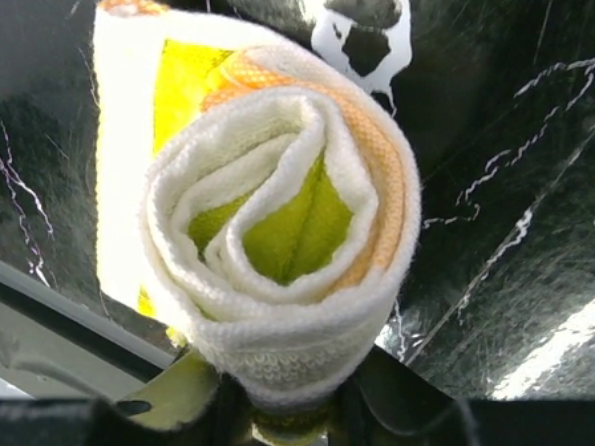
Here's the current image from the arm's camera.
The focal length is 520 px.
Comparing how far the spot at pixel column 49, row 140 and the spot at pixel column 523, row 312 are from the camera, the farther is the spot at pixel column 49, row 140.
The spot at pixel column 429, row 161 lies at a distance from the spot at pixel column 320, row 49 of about 3.4 cm.
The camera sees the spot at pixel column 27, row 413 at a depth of 3.3 cm.
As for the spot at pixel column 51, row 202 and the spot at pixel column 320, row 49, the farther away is the spot at pixel column 51, row 202.
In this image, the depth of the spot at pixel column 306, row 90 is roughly 9.8 cm.
